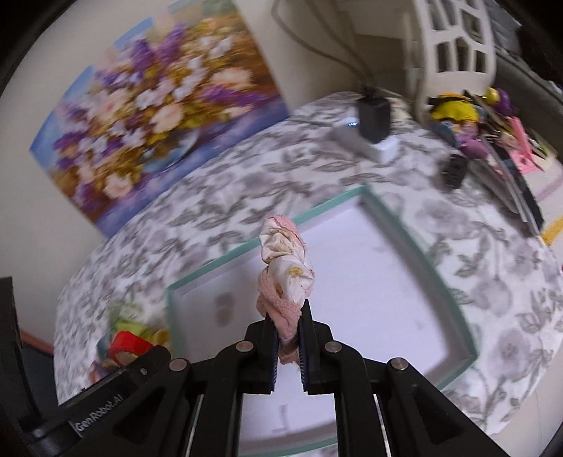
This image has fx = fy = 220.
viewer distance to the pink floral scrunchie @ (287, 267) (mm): 115
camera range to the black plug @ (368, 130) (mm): 268
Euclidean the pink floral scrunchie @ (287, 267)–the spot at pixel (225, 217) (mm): 250
